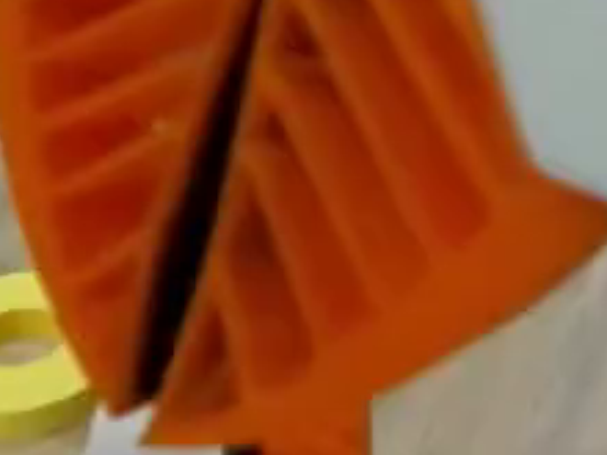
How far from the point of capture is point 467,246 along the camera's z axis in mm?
98

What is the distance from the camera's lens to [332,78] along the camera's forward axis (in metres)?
0.111

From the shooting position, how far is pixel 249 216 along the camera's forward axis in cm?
11.5

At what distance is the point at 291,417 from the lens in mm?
114

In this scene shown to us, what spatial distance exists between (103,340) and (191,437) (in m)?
0.019

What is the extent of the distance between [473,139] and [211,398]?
1.89 inches

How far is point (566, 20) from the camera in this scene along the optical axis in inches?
3.33

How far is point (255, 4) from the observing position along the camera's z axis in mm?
114

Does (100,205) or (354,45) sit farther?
(100,205)

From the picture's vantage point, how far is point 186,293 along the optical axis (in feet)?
0.428

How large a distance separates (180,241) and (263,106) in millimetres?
23

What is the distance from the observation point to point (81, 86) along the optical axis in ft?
0.417

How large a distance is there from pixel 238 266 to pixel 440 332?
0.085ft

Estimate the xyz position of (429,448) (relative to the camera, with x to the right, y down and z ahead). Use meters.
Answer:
(0.048, 0.085, 0.380)

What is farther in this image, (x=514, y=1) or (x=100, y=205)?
(x=100, y=205)

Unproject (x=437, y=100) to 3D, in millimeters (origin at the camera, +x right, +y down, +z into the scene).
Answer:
(13, -12, 98)

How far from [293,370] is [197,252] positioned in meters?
0.023

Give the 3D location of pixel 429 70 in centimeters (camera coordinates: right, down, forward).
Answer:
(1.2, -1.5, 9.8)

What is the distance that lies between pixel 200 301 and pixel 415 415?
291 millimetres

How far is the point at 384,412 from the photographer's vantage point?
0.397 meters
